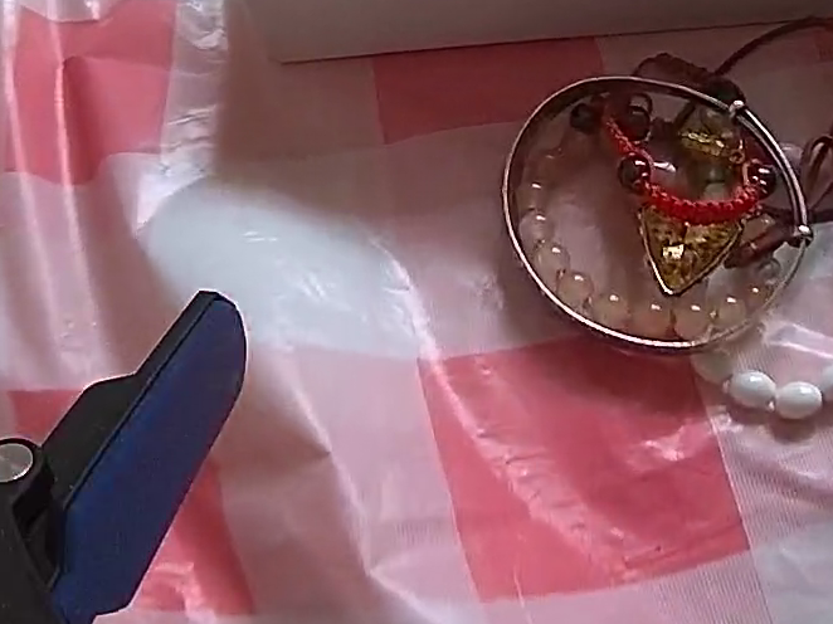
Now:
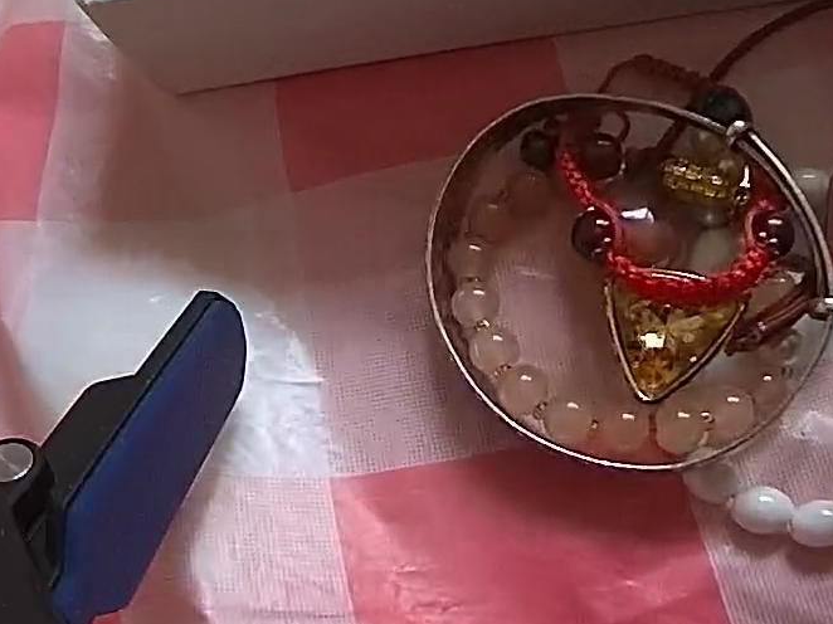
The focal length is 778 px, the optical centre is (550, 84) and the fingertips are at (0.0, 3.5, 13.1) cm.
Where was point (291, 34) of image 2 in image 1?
[398, 18]
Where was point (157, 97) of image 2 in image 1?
[264, 63]
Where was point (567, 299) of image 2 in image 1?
[605, 227]
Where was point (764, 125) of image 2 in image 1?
[756, 107]
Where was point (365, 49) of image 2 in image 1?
[452, 35]
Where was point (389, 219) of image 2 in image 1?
[467, 164]
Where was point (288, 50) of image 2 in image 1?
[391, 31]
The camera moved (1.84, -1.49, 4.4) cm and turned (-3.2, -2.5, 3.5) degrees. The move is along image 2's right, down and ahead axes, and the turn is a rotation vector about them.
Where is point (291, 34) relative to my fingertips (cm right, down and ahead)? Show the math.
Same point in image 1: (398, 18)
Lens distortion: small
Without the rotation = (398, 18) rotated by (3.2, 2.5, -3.5) degrees = (427, -17)
Parallax in x = 427 - 291 = 136 px
Pixels from centre = 427 - 550 = -123 px
Depth = (focal length · move right - pixels from centre · move ahead) / parallax = (778 · 1.84 - (-123) · 4.4) / 136 = (1431.52 - (-541.2)) / 136 = 1972.72 / 136 = 14.5 cm
Right of the camera ≈ -5.0 cm
Down from the camera ≈ -1.0 cm
Offset = (right, down, depth) - fingertips = (-5.0, -1.0, 14.5) - (0.0, 3.5, 13.1) = (-5.0, -4.5, 1.4) cm
Would the fingertips close on that exact spot? no
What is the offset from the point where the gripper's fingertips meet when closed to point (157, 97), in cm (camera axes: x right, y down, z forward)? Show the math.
Same point in image 1: (264, 63)
Lens distortion: too large to triangulate
Depth by eye ≈ 15.3 cm
Right of the camera ≈ -8.5 cm
Down from the camera ≈ 0.3 cm
Offset = (right, down, depth) - fingertips = (-8.5, 0.3, 15.3) - (0.0, 3.5, 13.1) = (-8.5, -3.2, 2.2) cm
Would the fingertips close on that exact spot? no
